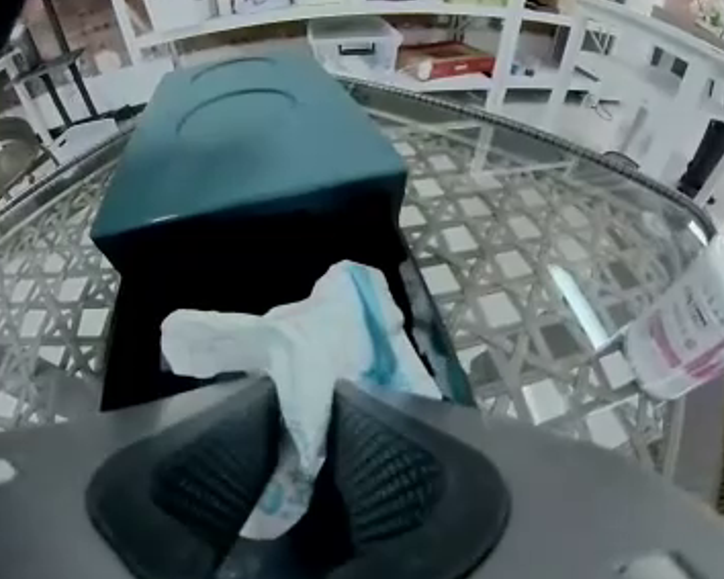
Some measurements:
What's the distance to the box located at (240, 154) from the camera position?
Roughly 13.8cm
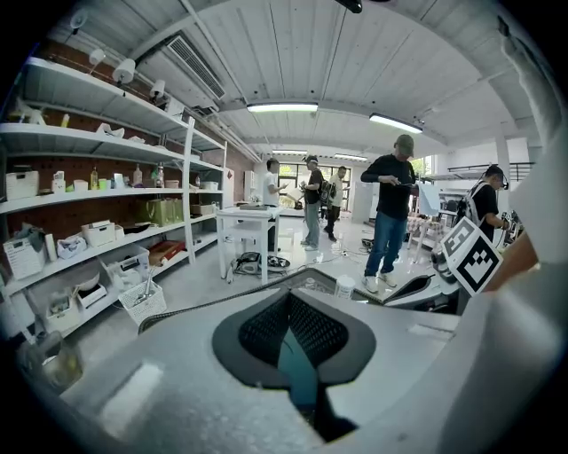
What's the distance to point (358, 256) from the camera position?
Roughly 221.4cm
